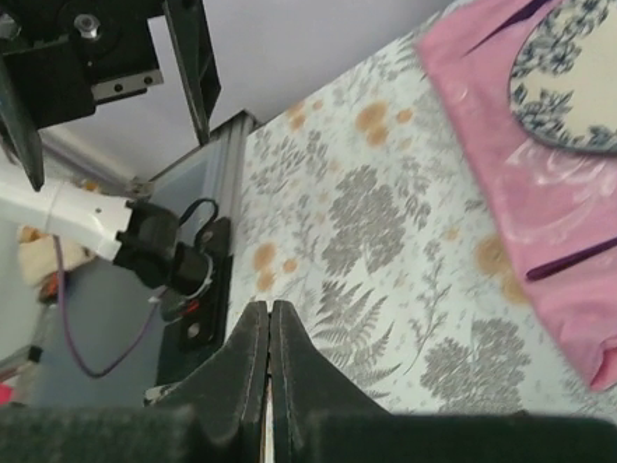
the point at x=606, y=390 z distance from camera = 0.377 m.
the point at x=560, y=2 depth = 0.572 m.
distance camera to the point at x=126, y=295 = 0.886 m.
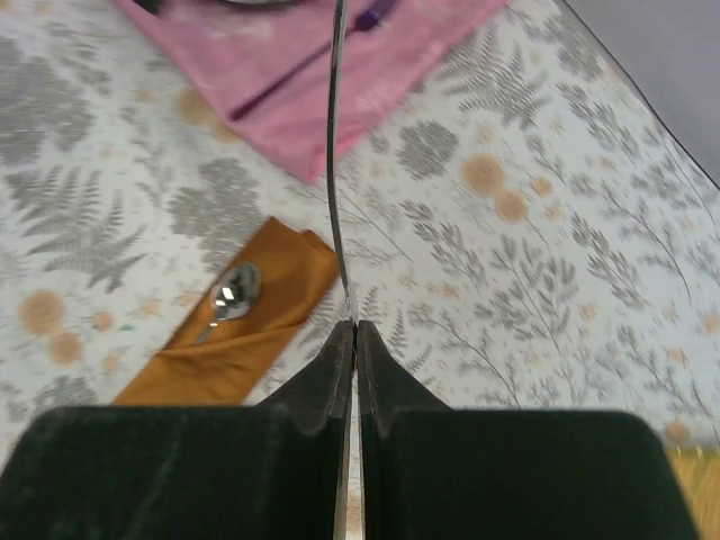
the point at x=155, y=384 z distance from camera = 0.370 m.
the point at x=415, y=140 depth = 0.428 m.
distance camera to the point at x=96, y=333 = 0.394 m.
